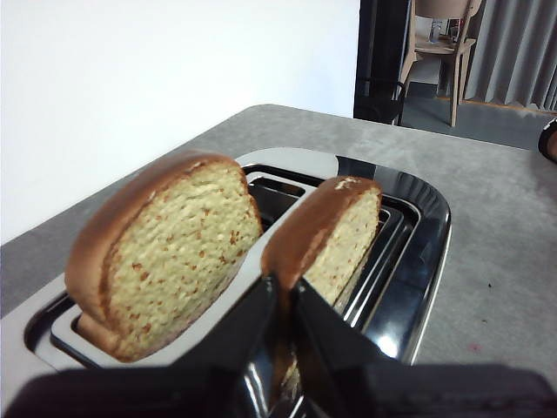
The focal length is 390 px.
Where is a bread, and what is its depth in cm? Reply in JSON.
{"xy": [159, 252], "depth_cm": 16.9}
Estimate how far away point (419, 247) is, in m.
0.197
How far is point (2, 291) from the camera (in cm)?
43.6
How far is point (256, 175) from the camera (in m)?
0.262
